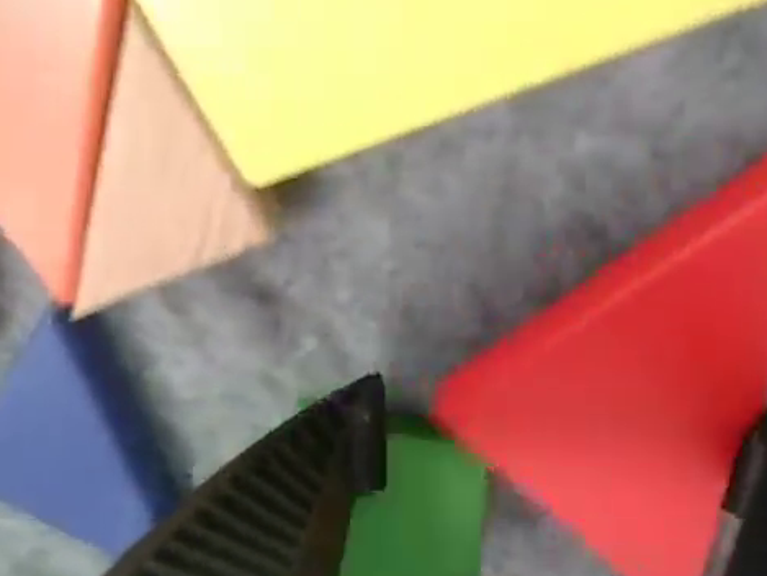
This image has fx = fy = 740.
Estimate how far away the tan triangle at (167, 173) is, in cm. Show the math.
Physical span ≈ 1.9 cm
Edge pixels: (101, 161), (245, 187)
Span in pixels = √((245 - 101)² + (187 - 161)²) = 146 px
Distance from the camera = focal length · physical span / span in pixels = 740 · 1.9 / 146 = 9.6 cm
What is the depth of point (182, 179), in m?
0.098
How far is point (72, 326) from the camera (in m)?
0.119
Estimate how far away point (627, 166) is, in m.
0.098
